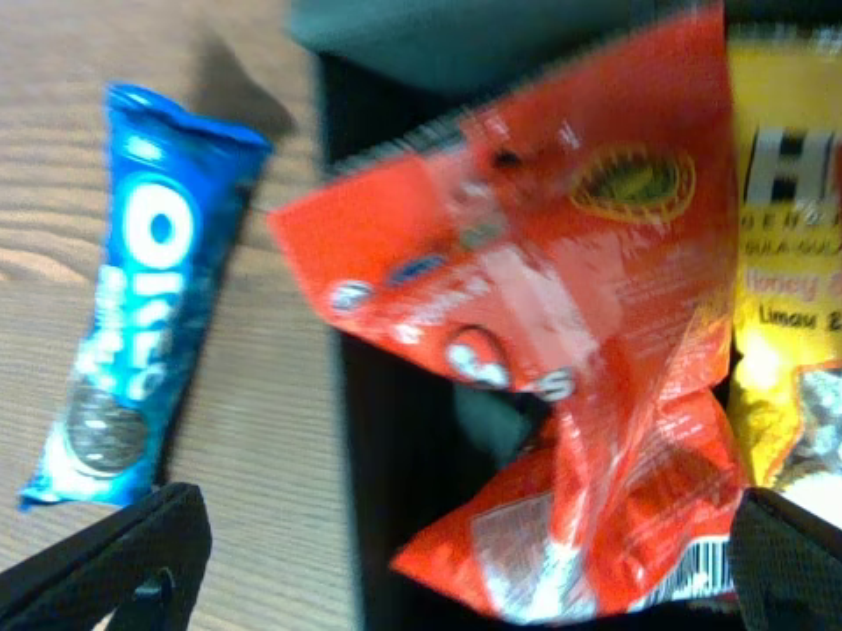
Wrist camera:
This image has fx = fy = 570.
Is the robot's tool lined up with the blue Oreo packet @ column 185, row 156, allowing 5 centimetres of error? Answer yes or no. No
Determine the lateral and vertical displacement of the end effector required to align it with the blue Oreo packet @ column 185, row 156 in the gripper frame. It's 9.9 centimetres to the left and 3.4 centimetres up in the gripper's frame.
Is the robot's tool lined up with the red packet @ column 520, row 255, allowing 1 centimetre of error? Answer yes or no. No
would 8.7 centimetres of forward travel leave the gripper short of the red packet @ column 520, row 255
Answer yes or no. No
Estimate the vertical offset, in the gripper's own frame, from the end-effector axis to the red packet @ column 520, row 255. For the arm to point straight at the red packet @ column 520, row 255, its up/down shift in the tool frame is 3.0 centimetres up.
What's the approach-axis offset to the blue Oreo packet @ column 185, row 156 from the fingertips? Still 13.5 centimetres.
